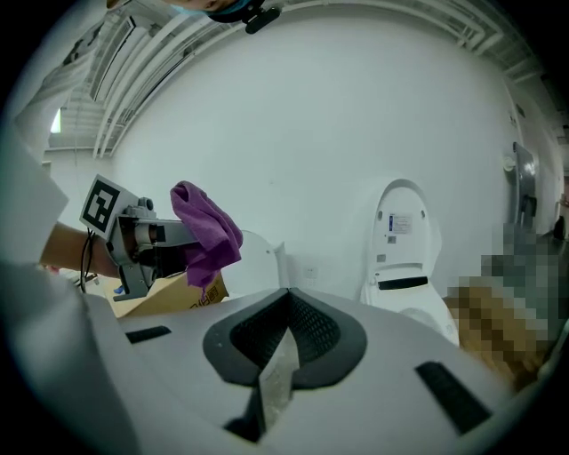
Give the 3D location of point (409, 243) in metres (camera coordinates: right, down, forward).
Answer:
(0.673, 0.109, 0.573)

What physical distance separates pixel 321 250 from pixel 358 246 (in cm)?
23.5

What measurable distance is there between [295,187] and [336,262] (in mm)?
540

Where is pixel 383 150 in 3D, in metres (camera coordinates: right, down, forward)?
(0.554, -0.416, 0.604)

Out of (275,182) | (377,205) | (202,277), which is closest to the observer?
(202,277)

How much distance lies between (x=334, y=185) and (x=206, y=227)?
28.21 inches

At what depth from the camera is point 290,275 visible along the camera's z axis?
927mm

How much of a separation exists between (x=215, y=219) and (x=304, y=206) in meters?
0.656

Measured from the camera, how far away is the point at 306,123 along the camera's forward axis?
670mm

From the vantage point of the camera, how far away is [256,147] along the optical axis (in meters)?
0.774

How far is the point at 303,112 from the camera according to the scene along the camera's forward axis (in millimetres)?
657

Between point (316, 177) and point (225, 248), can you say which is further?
point (316, 177)

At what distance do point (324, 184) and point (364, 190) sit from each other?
0.766 feet

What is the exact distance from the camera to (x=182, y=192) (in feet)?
0.529

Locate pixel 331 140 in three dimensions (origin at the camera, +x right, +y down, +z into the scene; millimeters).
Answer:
(257, -470, 666)

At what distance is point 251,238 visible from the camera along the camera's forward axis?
2.131 ft

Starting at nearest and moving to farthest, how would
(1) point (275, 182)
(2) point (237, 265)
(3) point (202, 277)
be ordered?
(3) point (202, 277) → (2) point (237, 265) → (1) point (275, 182)

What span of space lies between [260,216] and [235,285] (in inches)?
18.30

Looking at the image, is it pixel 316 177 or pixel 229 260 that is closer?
pixel 229 260

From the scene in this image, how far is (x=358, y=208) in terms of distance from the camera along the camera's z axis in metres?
0.717

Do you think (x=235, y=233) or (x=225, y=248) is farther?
(x=235, y=233)

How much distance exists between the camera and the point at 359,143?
24.83 inches

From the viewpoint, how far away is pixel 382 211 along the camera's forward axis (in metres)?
0.613
